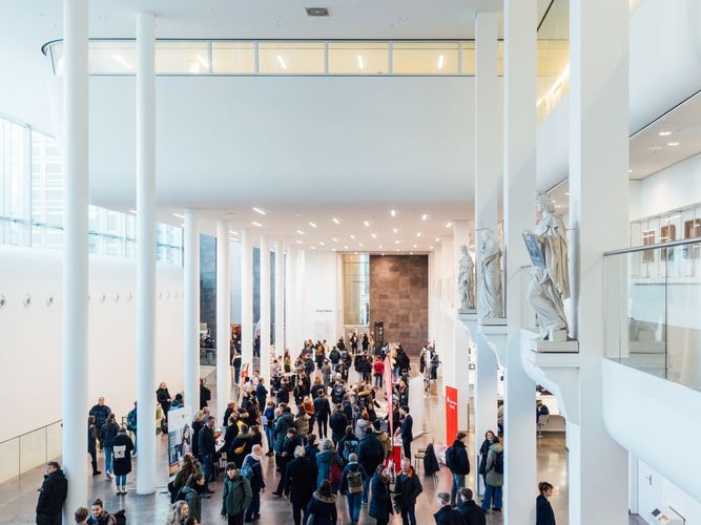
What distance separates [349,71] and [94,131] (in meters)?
6.40

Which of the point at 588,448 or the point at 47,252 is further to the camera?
the point at 47,252

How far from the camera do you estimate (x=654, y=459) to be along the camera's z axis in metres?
4.25

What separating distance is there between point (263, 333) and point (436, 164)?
15.8 meters

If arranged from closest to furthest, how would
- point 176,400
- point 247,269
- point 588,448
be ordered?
point 588,448, point 176,400, point 247,269

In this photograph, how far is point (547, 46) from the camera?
572 inches

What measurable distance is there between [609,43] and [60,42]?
14001 millimetres

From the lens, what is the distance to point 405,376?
938 inches

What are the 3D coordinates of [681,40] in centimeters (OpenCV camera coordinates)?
(358, -241, 708)

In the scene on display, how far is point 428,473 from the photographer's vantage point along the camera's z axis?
13826 millimetres

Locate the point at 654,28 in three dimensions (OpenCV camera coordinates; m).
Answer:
(3.66, -2.82, 7.92)

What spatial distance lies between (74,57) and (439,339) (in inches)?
876

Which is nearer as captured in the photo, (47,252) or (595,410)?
(595,410)

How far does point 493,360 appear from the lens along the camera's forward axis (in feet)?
45.0

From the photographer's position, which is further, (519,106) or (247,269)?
(247,269)

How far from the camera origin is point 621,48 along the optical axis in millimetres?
5826

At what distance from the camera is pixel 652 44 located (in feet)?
26.1

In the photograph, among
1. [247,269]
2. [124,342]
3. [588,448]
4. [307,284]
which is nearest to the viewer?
[588,448]

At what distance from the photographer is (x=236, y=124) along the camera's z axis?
16.7 m

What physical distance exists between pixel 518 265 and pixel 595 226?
4254 millimetres

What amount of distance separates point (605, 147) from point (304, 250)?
3850cm

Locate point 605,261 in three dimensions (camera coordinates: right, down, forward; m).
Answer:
(2.21, -0.01, 5.65)

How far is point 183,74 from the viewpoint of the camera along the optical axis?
16428mm
